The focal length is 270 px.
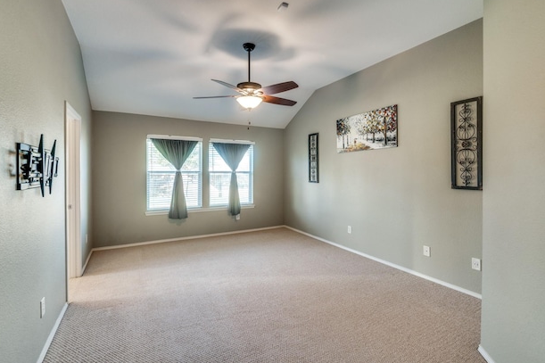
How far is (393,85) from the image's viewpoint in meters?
3.80

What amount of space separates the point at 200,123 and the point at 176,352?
4.47 meters

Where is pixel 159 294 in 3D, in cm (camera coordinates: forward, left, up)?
(308, 129, -129)

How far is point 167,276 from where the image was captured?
3.63 meters

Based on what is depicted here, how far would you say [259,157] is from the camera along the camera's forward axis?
20.8ft

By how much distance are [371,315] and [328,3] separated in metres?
3.02

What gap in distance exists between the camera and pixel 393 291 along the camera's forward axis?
3.11 m

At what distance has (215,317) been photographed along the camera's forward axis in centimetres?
257

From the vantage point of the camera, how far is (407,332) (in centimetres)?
231

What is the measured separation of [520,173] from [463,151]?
58.7 inches

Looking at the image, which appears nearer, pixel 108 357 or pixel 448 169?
pixel 108 357

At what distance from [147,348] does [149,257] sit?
250 cm

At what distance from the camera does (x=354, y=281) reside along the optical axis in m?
3.39

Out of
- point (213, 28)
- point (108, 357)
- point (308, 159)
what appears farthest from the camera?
point (308, 159)

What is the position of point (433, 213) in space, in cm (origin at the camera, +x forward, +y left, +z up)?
(335, -203, -40)

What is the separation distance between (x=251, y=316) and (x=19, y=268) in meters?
1.81

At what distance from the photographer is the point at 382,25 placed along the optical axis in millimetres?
2945

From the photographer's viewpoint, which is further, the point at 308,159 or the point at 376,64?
the point at 308,159

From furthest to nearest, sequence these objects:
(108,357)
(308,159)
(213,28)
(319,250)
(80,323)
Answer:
(308,159) → (319,250) → (213,28) → (80,323) → (108,357)

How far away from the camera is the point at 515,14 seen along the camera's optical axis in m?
1.67

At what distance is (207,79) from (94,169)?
2544mm

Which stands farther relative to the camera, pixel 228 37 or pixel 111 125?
pixel 111 125

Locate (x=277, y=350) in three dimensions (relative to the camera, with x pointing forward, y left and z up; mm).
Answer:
(2098, -43, -1313)
